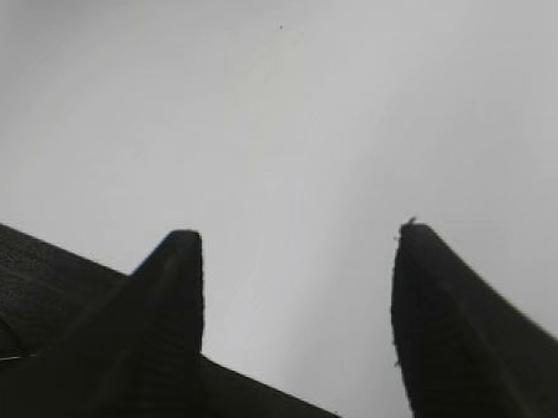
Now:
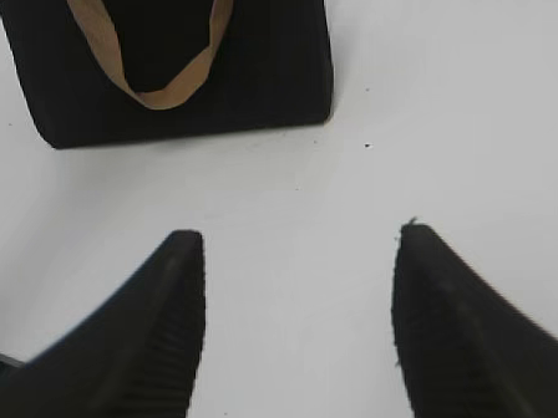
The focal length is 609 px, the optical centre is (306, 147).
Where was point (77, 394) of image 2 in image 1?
on the gripper
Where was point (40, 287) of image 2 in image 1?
out of view
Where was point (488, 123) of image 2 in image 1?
out of view
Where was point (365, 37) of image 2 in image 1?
out of view
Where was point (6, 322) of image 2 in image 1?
out of view
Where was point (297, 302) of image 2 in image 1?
[277, 166]
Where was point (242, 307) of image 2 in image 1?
[217, 168]
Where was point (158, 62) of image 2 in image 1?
out of view
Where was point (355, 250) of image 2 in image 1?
[345, 109]
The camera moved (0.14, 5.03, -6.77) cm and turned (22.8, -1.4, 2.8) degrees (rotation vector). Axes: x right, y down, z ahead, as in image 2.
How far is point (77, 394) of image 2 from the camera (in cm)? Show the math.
Match in image 1: it moves with the camera, so can't triangulate
Estimated depth ≈ 6.8 cm
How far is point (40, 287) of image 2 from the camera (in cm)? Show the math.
Match in image 1: out of view, so can't triangulate
Estimated depth ≈ 42.3 cm
